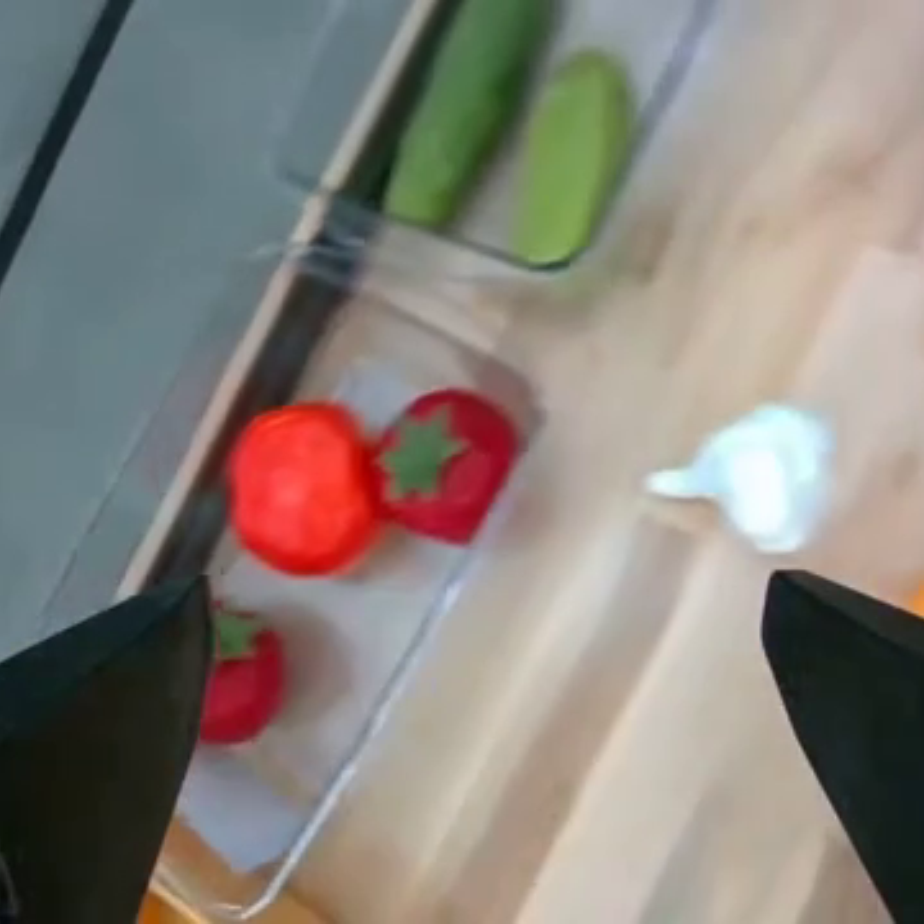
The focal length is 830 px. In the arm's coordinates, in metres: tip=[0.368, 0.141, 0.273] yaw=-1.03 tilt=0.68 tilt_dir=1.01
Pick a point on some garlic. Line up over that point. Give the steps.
Garlic: at (761, 465)
Spot straight below the gripper: (655, 659)
Error right in the picture ≈ 0.048 m
Error up in the picture ≈ 0.070 m
Picture right, in the arm's axes = (cos(yaw), sin(yaw)) = (cos(-1.03), sin(-1.03)) = (0.515, -0.857)
Picture up, in the arm's axes = (-sin(yaw), cos(yaw)) = (0.857, 0.515)
Move = error right × picture right + error up × picture up = 0.048 × (0.515, -0.857) + 0.070 × (0.857, 0.515) = (0.085, -0.005) m
Target = tip + move = (0.368, 0.141) + (0.085, -0.005) = (0.453, 0.136) m
Distance to move = √(0.085² + (-0.005)²) = 0.085 m
Lined up before the move (within 0.02 m)? 0.085 ≥ 0.02, so no
